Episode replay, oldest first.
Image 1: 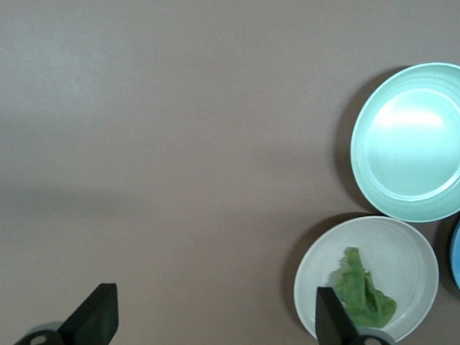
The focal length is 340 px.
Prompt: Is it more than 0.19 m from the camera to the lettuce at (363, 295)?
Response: Yes.

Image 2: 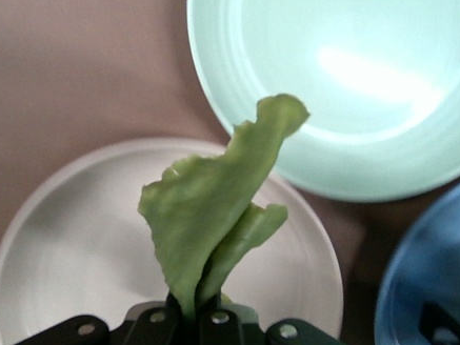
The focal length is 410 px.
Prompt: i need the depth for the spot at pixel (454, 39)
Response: Around 0.226 m.

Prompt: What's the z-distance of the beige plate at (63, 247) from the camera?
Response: Around 0.240 m.

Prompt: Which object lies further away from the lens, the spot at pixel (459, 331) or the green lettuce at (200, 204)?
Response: The spot at pixel (459, 331).

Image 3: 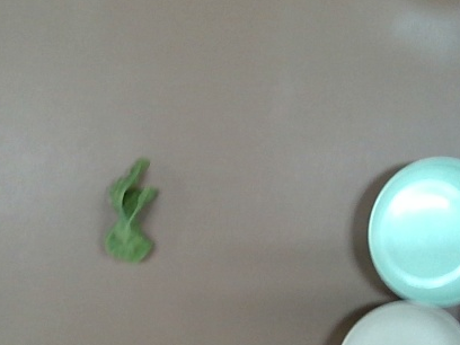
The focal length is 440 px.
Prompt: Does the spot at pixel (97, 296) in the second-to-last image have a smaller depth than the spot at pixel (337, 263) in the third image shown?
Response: Yes.

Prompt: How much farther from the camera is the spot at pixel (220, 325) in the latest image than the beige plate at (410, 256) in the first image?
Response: 0.129 m.

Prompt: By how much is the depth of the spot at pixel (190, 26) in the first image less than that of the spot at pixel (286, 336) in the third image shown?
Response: 0.197 m.

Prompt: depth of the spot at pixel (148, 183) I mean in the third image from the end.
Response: Around 0.427 m.

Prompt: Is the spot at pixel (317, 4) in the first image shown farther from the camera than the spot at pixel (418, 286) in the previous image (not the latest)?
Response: Yes.

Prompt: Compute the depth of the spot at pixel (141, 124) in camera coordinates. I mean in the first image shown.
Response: Around 0.413 m.

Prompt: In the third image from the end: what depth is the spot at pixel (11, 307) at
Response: Around 0.449 m.

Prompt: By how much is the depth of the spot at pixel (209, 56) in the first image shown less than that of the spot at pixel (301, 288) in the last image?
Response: 0.198 m.

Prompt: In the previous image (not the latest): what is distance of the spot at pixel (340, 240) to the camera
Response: Around 0.260 m.

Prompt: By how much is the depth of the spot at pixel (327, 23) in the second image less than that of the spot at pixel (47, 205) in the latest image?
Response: 0.334 m.

